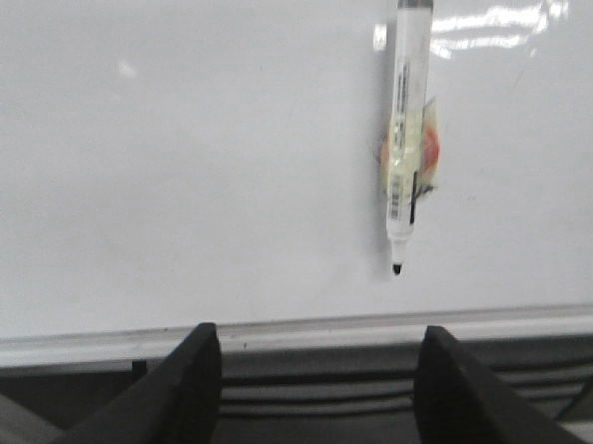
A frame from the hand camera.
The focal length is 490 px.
Looking down the gripper's axis, the fingertips are behind the marker seen at [411, 44] by 15cm.
Aligning the TCP with the whiteboard seen at [190, 142] requires a shift to the left.
The side-to-side move that centers the gripper on the marker seen at [411, 44] is 5cm right.
On the wrist cam picture, the whiteboard seen at [190, 142] is away from where the fingers aim, vertically, by 2cm up.
Along the tool axis, the whiteboard seen at [190, 142] sits beyond the tool tip by 16cm.
